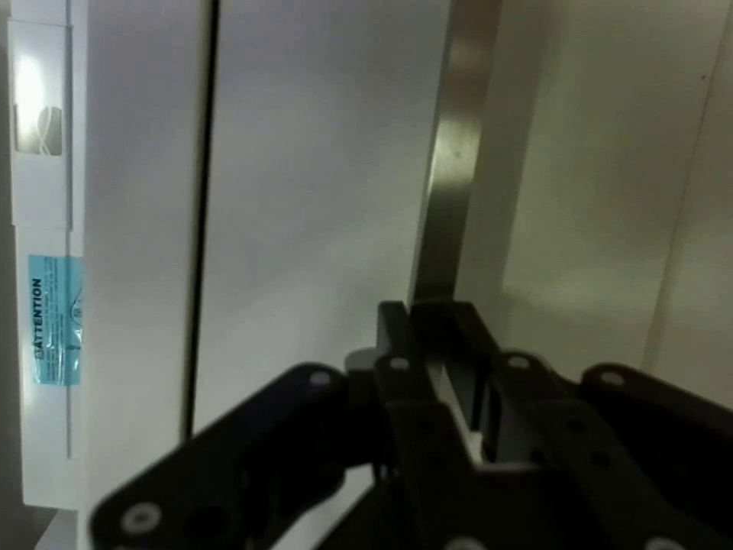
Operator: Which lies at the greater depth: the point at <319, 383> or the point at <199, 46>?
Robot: The point at <199, 46>
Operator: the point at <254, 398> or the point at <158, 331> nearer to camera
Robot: The point at <254, 398>
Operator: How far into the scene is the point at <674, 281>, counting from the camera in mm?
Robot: 197 millimeters
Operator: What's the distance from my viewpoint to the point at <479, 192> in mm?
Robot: 184 millimeters
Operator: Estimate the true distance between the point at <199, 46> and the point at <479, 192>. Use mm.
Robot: 99 millimeters
